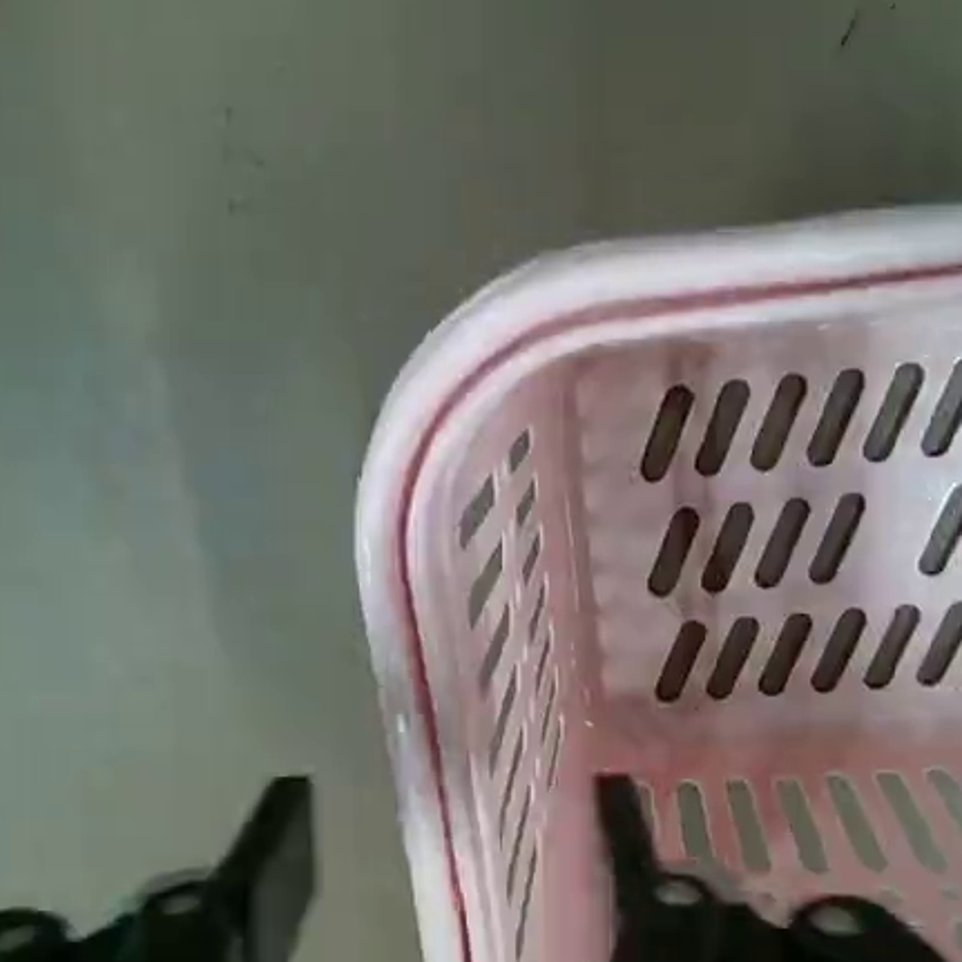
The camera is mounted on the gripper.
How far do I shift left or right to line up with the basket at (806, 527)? From here, 109 millimetres to the right.
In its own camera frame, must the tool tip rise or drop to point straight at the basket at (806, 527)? Move the hand up.
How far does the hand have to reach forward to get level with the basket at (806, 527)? That'd be 139 millimetres.
